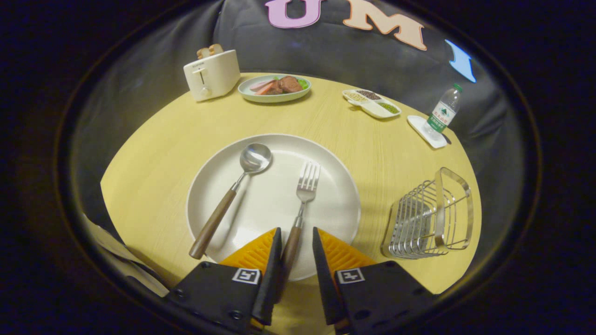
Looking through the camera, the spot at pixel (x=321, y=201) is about 0.20 m away.
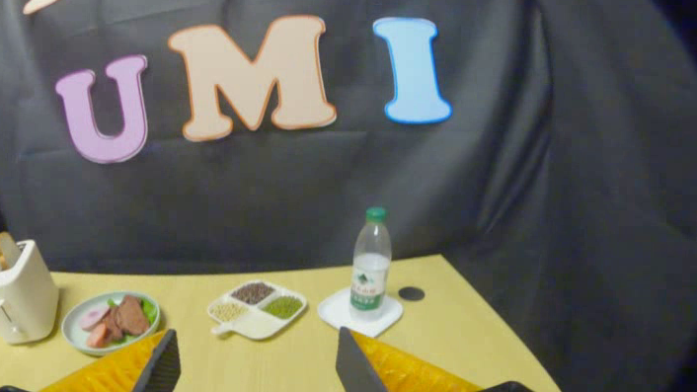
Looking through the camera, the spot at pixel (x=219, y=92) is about 0.67 m away.
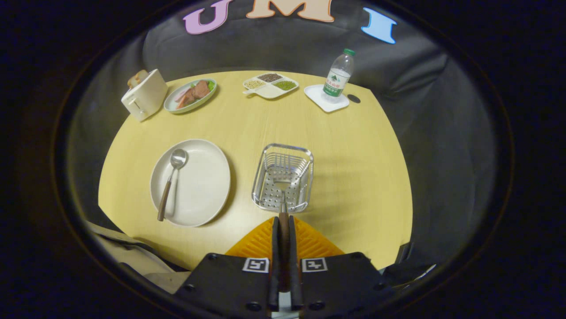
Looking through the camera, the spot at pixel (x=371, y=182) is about 0.32 m away.
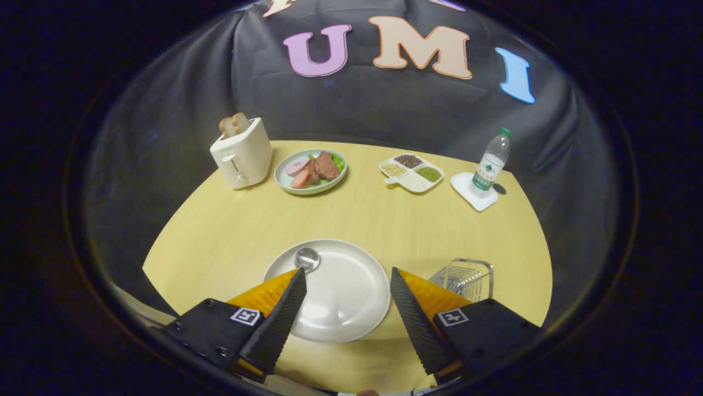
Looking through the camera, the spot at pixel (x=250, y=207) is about 0.43 m away.
